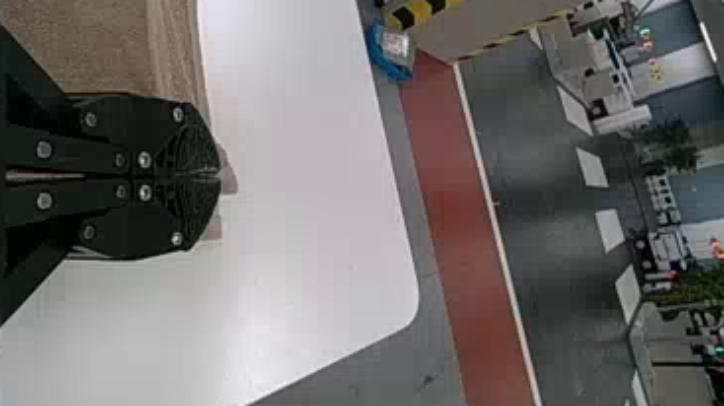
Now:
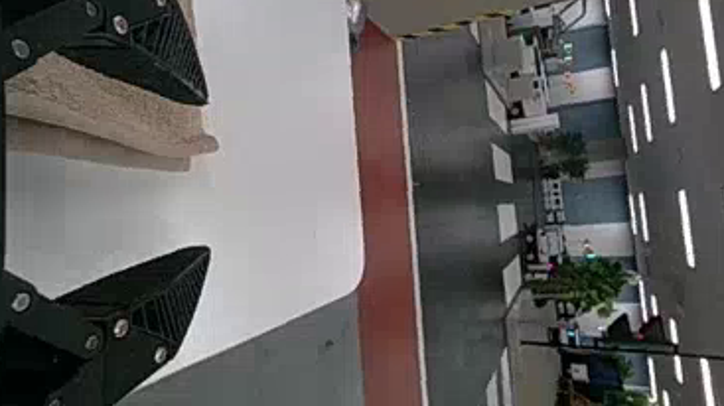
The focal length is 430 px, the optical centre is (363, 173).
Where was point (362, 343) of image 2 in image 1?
[464, 378]
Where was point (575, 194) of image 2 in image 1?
[688, 188]
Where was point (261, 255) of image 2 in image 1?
[303, 303]
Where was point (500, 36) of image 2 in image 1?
[564, 37]
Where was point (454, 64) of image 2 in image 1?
[519, 75]
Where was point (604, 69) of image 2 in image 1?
[695, 47]
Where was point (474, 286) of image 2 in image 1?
[583, 305]
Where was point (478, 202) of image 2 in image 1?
[571, 212]
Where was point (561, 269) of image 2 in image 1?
[687, 275]
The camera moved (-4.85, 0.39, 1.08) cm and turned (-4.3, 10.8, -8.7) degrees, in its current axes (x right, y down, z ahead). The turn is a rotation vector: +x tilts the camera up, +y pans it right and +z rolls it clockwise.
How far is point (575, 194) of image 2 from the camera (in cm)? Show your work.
Match in image 1: (688, 188)
Lens distortion: small
Corrected for the turn = (688, 188) rotated by (4.3, -10.8, 8.7) degrees = (572, 194)
Disparity in x = 572 - 575 = -3 px, too small to triangulate
Depth ≈ 1402.7 cm
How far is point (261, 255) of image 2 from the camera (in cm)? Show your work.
Match in image 1: (303, 303)
Lens distortion: small
Corrected for the turn = (303, 303) rotated by (4.3, -10.8, 8.7) degrees = (202, 257)
Disparity in x = 202 - 261 = -59 px
Pixels from centre = 202 - 363 = -161 px
Depth = (focal length · move right - pixels from centre · move ahead) / disparity = (430 · (-4.85) - (-161) · 1.08) / (-59) = (-2085.5 - (-173.88)) / (-59) = -1911.62 / (-59) = 32.4 cm
